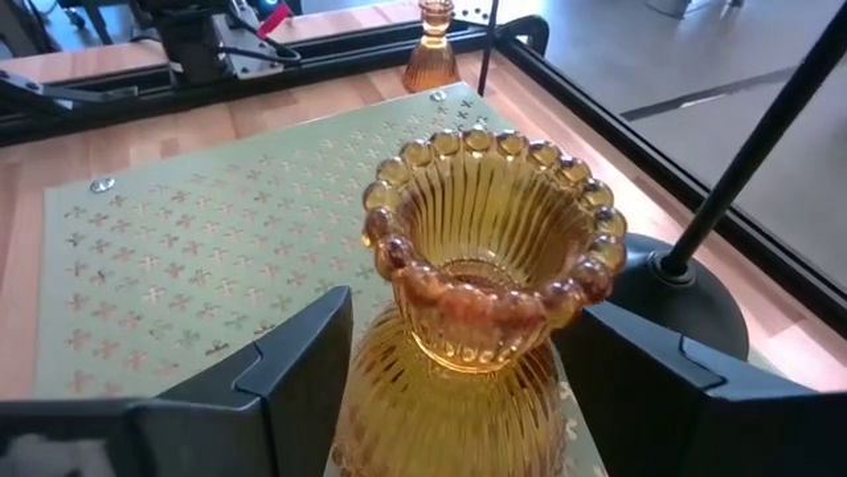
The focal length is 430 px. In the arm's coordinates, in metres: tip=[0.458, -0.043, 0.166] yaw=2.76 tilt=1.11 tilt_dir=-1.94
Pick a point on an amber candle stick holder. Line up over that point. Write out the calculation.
Amber candle stick holder: pixel (495, 225)
Where the gripper would land: (464, 311)
Offset right in the image ≈ 0.006 m
Offset up in the image ≈ 0.007 m
Image right, in the arm's axes = (cos(yaw), sin(yaw)) = (cos(2.76), sin(2.76)) = (-0.928, 0.372)
Image up, in the arm's axes = (-sin(yaw), cos(yaw)) = (-0.372, -0.928)
Move = offset right × image right + offset up × image up = 0.006 × (-0.928, 0.372) + 0.007 × (-0.372, -0.928) = (-0.008, -0.004) m
New position = tip + move = (0.458, -0.043) + (-0.008, -0.004) = (0.450, -0.047) m
Length of the move = √((-0.008)² + (-0.004)²) = 0.009 m
Already lined up (within 0.02 m)? 0.009 < 0.02, so yes
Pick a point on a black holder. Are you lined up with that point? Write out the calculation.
Black holder: pixel (668, 290)
Where the gripper would land: (464, 311)
Offset right in the image ≈ 0.066 m
Offset up in the image ≈ 0.019 m
Image right, in the arm's axes = (cos(yaw), sin(yaw)) = (cos(2.76), sin(2.76)) = (-0.928, 0.372)
Image up, in the arm's axes = (-sin(yaw), cos(yaw)) = (-0.372, -0.928)
Move = offset right × image right + offset up × image up = 0.066 × (-0.928, 0.372) + 0.019 × (-0.372, -0.928) = (-0.068, 0.007) m
New position = tip + move = (0.458, -0.043) + (-0.068, 0.007) = (0.390, -0.036) m
Length of the move = √((-0.068)² + 0.007²) = 0.068 m
Lined up (within 0.02 m)? 0.068 ≥ 0.02, so no
